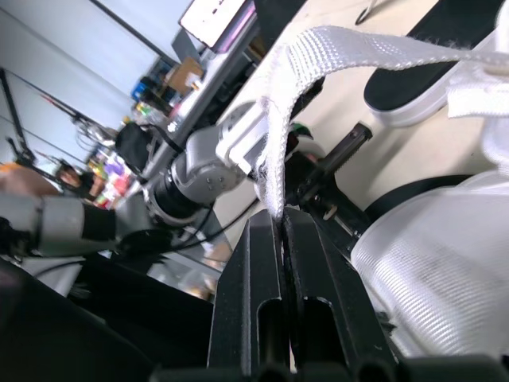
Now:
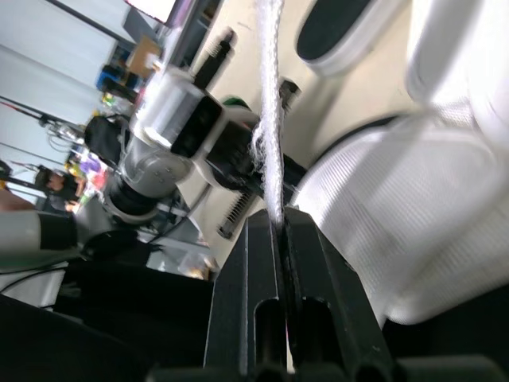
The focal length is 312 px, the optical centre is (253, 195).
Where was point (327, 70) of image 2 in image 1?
[393, 120]
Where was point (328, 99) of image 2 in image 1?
[392, 146]
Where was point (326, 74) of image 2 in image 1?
[392, 124]
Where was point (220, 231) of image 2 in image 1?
hidden
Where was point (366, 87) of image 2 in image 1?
[434, 142]
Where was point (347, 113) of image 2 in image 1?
[413, 163]
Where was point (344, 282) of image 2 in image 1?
on the gripper
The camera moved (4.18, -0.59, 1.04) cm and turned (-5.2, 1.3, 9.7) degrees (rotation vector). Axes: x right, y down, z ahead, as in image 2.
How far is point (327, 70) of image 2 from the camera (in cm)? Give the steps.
Match in image 1: (393, 120)
Lens distortion: small
Without the rotation = (393, 120) rotated by (5.2, -1.3, -9.7) degrees = (371, 68)
Parallax in x = 371 − 327 = 44 px
Pixels from centre = 371 − 253 = 118 px
Depth = (focal length × move right − pixels from centre × move ahead) ÷ parallax = (312 × 4.18 − 118 × 1.04) ÷ 44 = (1304.16 − 122.72) ÷ 44 = 1181.44 ÷ 44 = 26.9 cm
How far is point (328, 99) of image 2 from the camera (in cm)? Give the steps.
Match in image 1: (392, 146)
Lens distortion: small
Without the rotation = (392, 146) rotated by (5.2, -1.3, -9.7) degrees = (374, 95)
Parallax in x = 374 − 328 = 46 px
Pixels from centre = 374 − 253 = 121 px
Depth = (focal length × move right − pixels from centre × move ahead) ÷ parallax = (312 × 4.18 − 121 × 1.04) ÷ 46 = (1304.16 − 125.84) ÷ 46 = 1178.32 ÷ 46 = 25.6 cm
